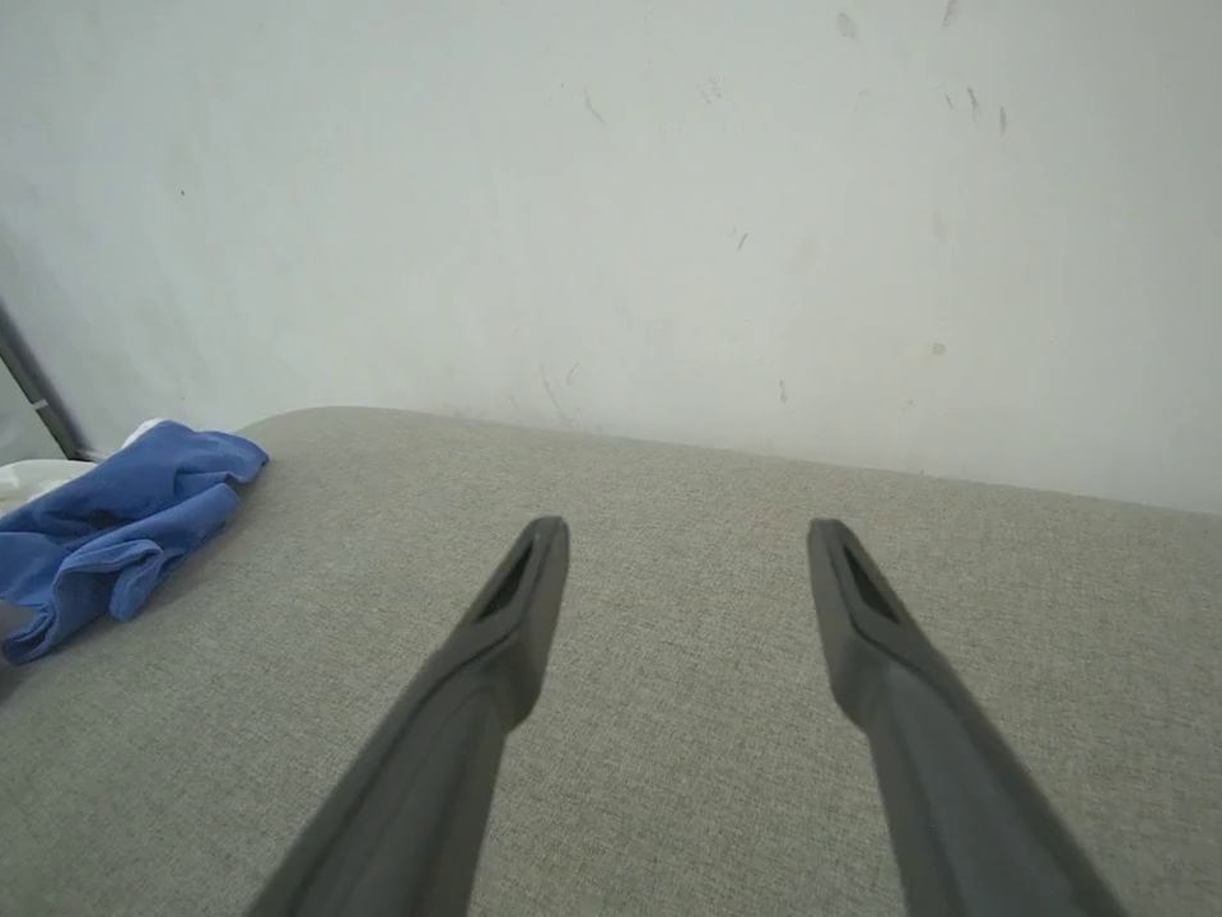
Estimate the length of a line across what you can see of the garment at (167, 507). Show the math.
Physical size ≈ 18.2 cm
Endpoints: (9, 602), (261, 451)
Size in the image = √((261 - 9)² + (602 - 451)²) = 294 px
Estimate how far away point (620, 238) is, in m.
0.54
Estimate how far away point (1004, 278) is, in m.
0.43
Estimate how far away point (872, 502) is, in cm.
37.1
